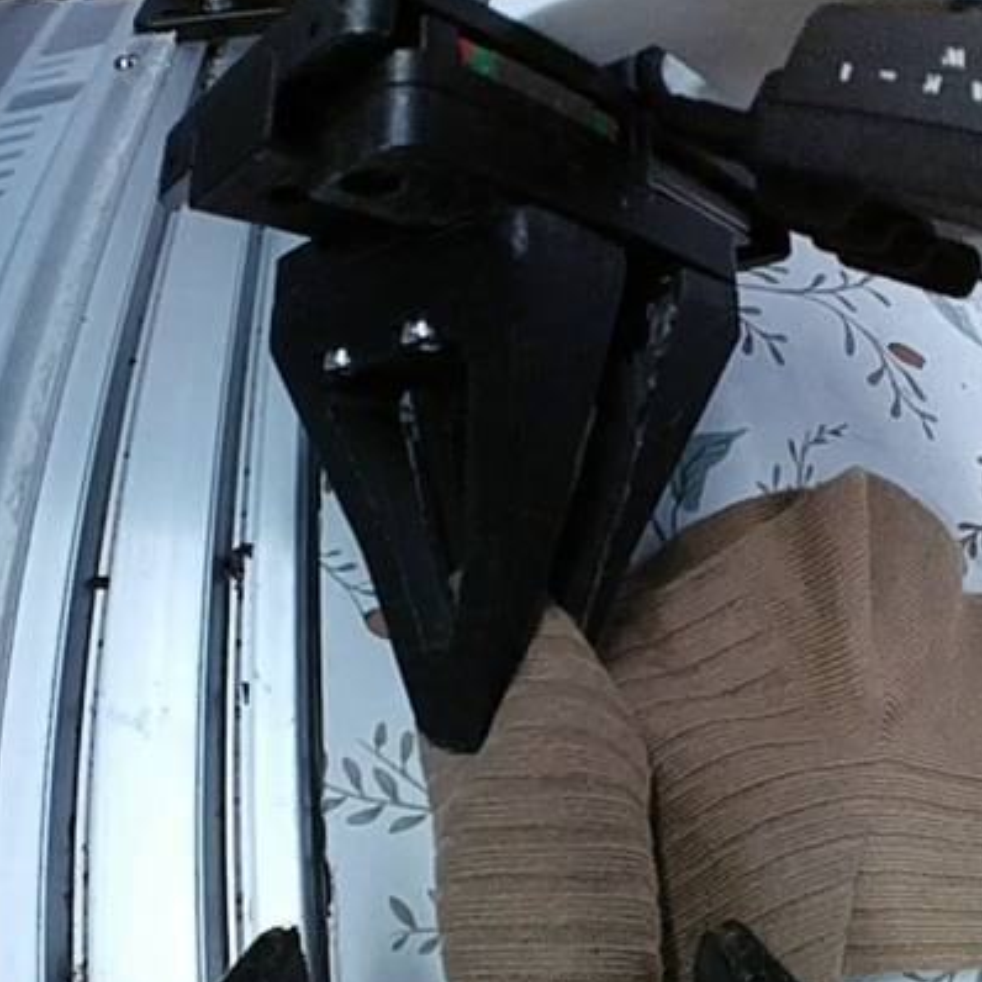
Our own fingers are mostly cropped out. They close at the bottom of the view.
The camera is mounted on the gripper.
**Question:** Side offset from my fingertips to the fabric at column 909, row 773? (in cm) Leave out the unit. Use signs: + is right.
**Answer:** +7.4

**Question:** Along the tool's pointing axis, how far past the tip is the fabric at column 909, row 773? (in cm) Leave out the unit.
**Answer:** 4.2

